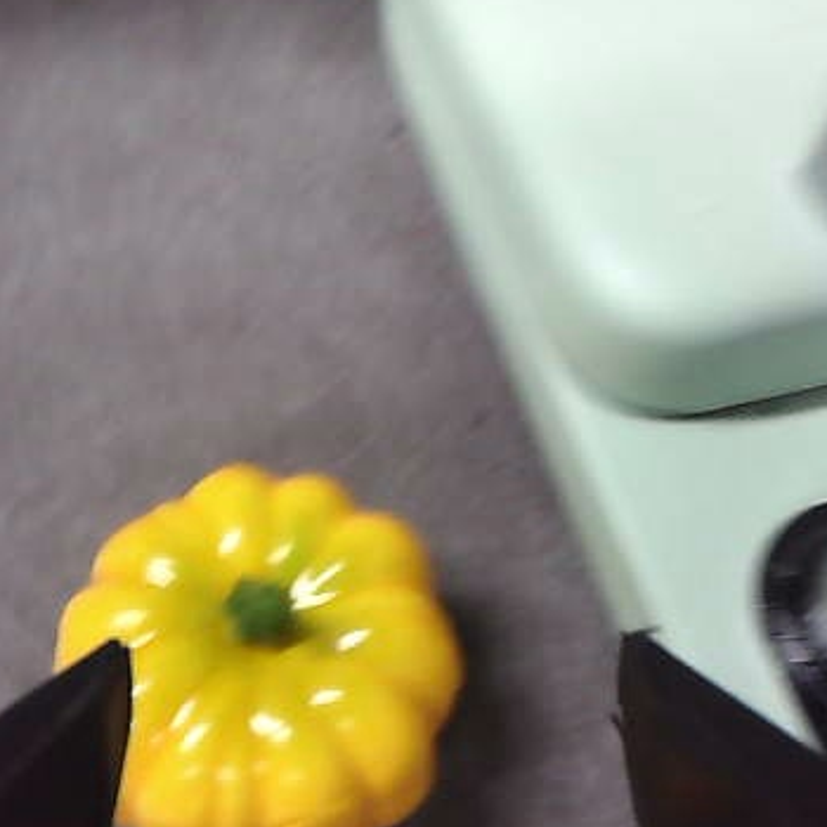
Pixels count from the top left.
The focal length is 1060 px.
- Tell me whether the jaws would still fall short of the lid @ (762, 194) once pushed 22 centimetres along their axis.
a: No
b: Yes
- a
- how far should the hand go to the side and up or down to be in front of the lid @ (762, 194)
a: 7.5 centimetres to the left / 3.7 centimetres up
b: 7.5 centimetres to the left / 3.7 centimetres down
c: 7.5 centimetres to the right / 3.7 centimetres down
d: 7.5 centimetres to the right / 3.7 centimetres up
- d
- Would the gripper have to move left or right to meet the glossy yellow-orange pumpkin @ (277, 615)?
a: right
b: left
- b
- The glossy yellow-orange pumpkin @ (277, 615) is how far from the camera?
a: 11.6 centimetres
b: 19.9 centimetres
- b
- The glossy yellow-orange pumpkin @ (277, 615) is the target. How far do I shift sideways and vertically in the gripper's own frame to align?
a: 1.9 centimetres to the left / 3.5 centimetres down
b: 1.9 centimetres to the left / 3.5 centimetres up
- a
